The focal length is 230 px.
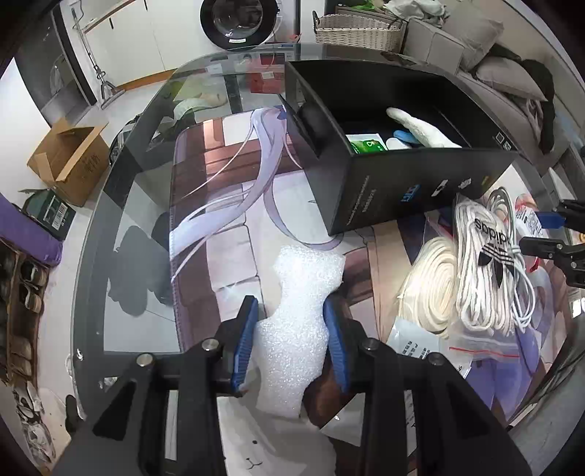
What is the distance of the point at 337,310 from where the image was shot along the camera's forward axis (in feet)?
0.335

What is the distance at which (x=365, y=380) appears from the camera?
0.061m

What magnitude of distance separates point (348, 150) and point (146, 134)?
279 millimetres

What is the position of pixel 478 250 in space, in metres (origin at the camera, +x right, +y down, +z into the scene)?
(0.115, 0.004, 0.103)

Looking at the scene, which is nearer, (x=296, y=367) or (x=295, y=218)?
(x=296, y=367)

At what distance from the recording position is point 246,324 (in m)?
0.095

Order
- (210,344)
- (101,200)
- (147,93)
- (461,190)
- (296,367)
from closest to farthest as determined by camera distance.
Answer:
1. (210,344)
2. (296,367)
3. (461,190)
4. (101,200)
5. (147,93)

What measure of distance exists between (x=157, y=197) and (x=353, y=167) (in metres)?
0.165

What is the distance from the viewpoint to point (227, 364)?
67 millimetres

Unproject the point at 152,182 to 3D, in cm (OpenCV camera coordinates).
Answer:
(-13.2, -5.9, 17.9)

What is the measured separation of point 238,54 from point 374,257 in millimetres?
495

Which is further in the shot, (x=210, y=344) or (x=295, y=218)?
(x=295, y=218)

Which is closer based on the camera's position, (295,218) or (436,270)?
(436,270)

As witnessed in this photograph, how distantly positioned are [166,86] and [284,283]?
41.0cm

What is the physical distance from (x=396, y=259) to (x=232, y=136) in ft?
0.593

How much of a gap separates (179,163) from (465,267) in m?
0.241

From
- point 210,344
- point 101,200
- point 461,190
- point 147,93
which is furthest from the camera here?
point 147,93

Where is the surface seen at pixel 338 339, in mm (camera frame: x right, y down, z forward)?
(19, 38, 82)

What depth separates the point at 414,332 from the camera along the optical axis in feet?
0.337

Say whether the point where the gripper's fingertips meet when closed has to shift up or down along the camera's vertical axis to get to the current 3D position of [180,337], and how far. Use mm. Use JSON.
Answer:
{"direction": "down", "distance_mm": 25}

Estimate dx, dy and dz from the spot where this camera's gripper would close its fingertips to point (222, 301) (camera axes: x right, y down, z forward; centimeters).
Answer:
(-4.3, 0.1, 0.2)

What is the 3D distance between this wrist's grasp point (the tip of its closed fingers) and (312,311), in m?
0.015

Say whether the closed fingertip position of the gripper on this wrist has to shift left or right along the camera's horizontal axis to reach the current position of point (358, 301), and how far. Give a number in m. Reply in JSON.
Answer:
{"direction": "right", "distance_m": 0.041}

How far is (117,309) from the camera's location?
0.131 meters

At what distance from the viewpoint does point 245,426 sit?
0.099 metres

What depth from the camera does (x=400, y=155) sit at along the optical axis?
87 mm

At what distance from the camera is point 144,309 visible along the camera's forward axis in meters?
0.131
